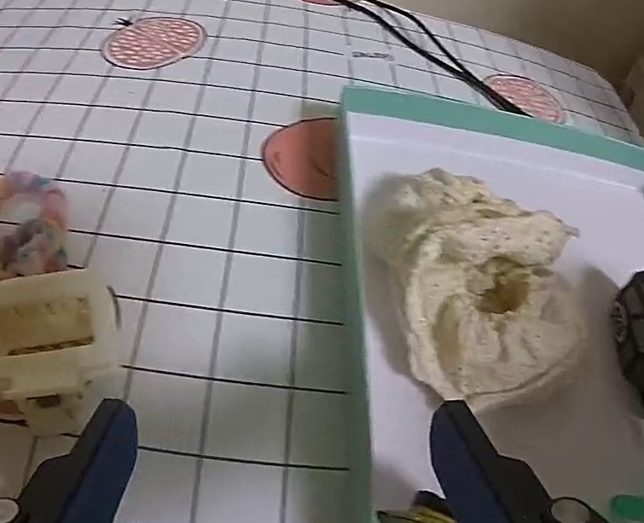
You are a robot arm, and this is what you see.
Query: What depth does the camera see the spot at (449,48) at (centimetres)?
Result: 36.9 cm.
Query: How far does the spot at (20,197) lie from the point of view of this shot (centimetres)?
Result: The spot at (20,197) sits about 17.9 cm away.
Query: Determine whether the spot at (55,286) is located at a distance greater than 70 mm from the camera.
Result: Yes
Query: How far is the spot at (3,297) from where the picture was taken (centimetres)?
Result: The camera is 15.0 cm from the spot at (3,297).
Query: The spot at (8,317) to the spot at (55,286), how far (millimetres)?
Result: It's about 20 mm.
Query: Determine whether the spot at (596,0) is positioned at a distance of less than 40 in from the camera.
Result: Yes
